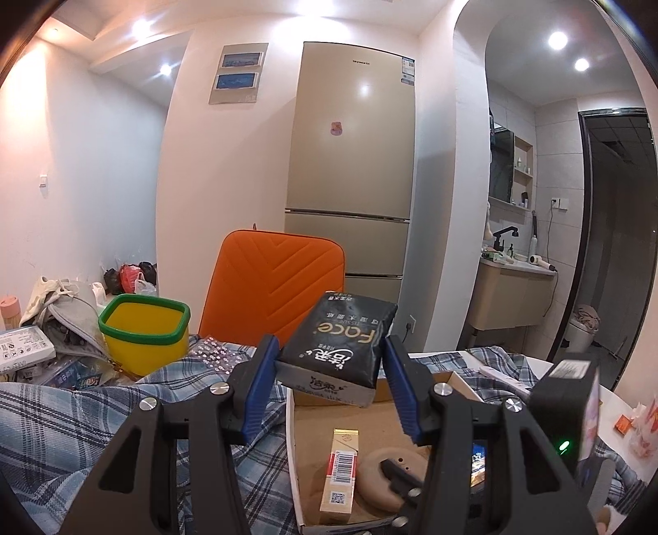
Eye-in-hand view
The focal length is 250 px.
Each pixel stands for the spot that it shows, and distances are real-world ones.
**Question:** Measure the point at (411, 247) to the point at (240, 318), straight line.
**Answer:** My estimate is 48 inches.

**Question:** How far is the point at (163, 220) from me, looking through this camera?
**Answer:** Approximately 53 inches.

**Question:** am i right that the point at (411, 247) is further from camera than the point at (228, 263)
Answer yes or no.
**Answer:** Yes

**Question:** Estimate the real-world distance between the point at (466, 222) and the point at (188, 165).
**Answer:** They're about 64 inches apart.

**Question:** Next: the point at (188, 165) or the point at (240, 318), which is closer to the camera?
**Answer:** I'd say the point at (240, 318).

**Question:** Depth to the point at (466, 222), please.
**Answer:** Roughly 44 inches.

